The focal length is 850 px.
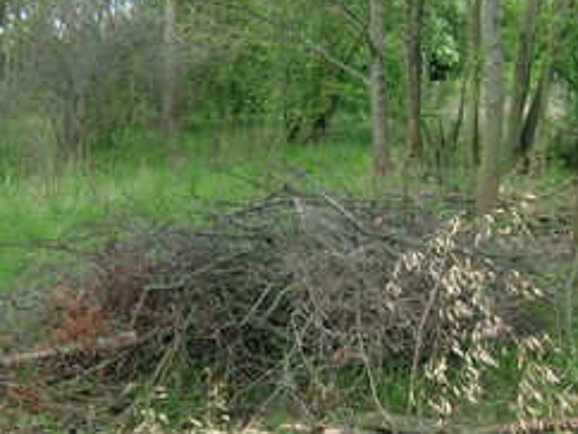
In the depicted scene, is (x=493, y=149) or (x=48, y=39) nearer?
(x=493, y=149)

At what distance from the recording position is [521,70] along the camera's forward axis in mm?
12857

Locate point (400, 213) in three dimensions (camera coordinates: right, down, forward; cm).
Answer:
(72, -2, 551)

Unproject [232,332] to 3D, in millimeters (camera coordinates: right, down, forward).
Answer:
(-319, 663, 4833)

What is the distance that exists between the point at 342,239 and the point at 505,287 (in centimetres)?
101

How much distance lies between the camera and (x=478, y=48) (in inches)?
537

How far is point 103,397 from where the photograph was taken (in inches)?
181

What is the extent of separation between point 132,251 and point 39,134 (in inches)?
342

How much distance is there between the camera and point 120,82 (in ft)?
47.7

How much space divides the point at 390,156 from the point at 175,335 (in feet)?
27.1

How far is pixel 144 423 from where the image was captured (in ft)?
14.0

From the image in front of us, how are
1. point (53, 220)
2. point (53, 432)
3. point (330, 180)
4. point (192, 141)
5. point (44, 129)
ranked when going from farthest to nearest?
point (192, 141)
point (44, 129)
point (53, 220)
point (330, 180)
point (53, 432)

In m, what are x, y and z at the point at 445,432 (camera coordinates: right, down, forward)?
(0.77, 1.07, 4.16)

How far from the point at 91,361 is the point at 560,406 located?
2.56 m

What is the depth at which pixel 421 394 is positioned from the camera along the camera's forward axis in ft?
14.9

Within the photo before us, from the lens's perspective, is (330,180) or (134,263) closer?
(134,263)

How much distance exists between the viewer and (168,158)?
47.8 feet

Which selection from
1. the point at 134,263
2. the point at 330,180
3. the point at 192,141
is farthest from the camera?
the point at 192,141

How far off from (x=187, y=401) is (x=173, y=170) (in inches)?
342

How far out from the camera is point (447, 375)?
4703mm

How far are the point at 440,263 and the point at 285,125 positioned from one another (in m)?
14.2

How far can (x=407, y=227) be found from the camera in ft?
17.6

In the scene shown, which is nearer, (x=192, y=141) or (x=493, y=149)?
(x=493, y=149)
